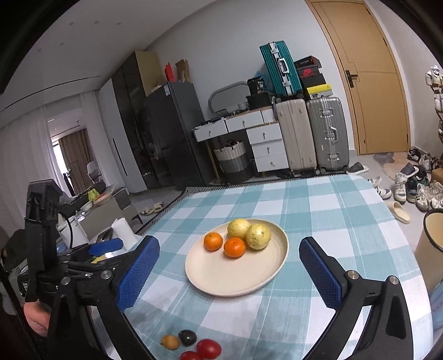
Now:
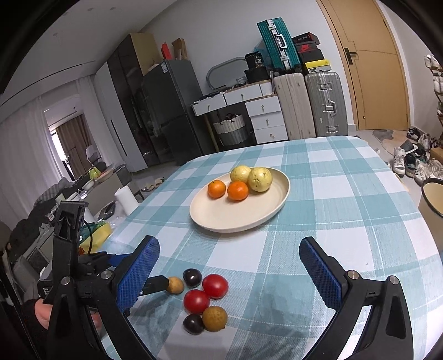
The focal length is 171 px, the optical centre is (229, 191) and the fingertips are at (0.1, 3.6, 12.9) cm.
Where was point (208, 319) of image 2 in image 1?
out of view
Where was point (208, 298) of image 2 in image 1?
[203, 358]
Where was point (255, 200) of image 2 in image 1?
[252, 260]
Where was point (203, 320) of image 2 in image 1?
out of view
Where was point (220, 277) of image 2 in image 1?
[214, 342]
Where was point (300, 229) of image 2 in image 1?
[295, 295]
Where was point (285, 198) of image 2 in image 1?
[283, 262]
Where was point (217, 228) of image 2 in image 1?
[212, 291]
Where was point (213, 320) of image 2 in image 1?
out of view
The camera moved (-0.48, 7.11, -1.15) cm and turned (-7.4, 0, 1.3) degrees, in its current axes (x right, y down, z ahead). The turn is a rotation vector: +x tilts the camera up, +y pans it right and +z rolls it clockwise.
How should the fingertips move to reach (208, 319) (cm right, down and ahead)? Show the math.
Match in image 1: out of view, so can't triangulate
Estimated depth ≈ 14.2 cm
Right of the camera ≈ -2.2 cm
Down from the camera ≈ 13.5 cm
From the fingertips = (right, down, depth) − fingertips = (-2.2, 13.5, 14.2) − (0.1, 3.6, 12.9) = (-2.3, 9.9, 1.3) cm
Between the fingers? no
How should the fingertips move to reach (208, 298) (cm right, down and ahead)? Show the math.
Match in image 1: (203, 358)
Lens distortion: too large to triangulate
Estimated depth ≈ 17.6 cm
Right of the camera ≈ -2.5 cm
Down from the camera ≈ 12.9 cm
From the fingertips = (right, down, depth) − fingertips = (-2.5, 12.9, 17.6) − (0.1, 3.6, 12.9) = (-2.6, 9.3, 4.7) cm
Between the fingers? no
